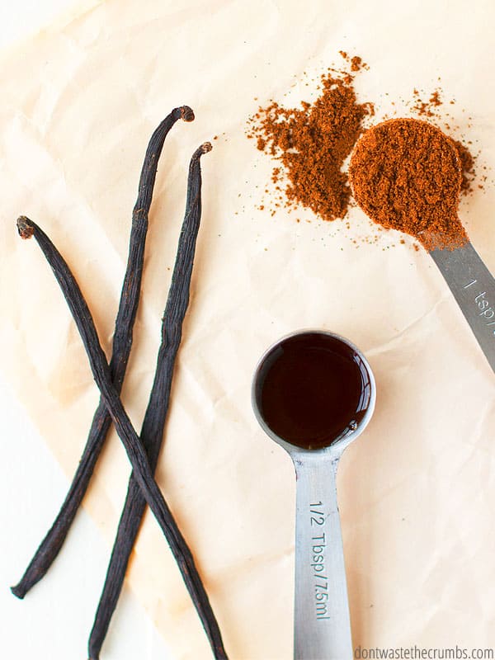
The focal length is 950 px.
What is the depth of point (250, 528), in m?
0.274
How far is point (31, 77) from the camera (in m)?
0.280
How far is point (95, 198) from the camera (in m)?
0.280
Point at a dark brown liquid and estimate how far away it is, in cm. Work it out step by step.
Pixel: (313, 389)
Edges: (289, 441), (336, 338)
Span in the image = √((336 - 289)² + (441 - 338)²) = 113 px
True span ≈ 3.2 cm
Depth = focal length × true span / span in the image = 950 × 3.2 / 113 = 26.9 cm
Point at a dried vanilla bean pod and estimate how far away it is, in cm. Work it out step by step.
Pixel: (117, 360)
Edges: (21, 597), (176, 109)
Span in the image = √((176 - 21)² + (597 - 109)²) = 512 px
True span ≈ 14.9 cm
Depth = focal length × true span / span in the image = 950 × 14.9 / 512 = 27.6 cm
